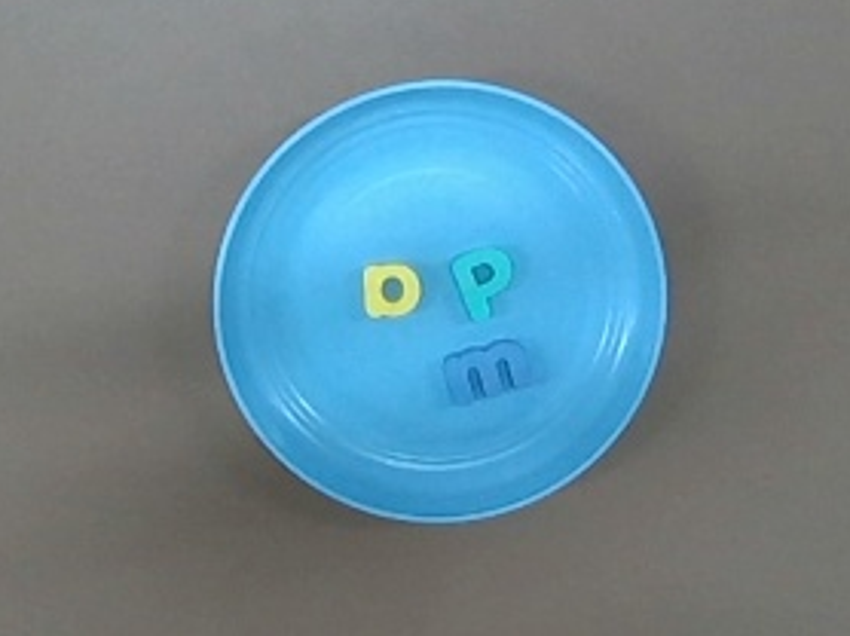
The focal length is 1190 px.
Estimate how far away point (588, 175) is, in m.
0.514
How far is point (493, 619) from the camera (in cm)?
56.7
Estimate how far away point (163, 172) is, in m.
0.530
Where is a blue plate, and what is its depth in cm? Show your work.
Position in the image: (441, 264)
Endpoints: (215, 302), (665, 302)
Size in pixels = 665 − 215 = 450 px
True size ≈ 19.6 cm
Distance from the camera = focal length × true size / size in pixels = 1190 × 19.6 / 450 = 51.8 cm
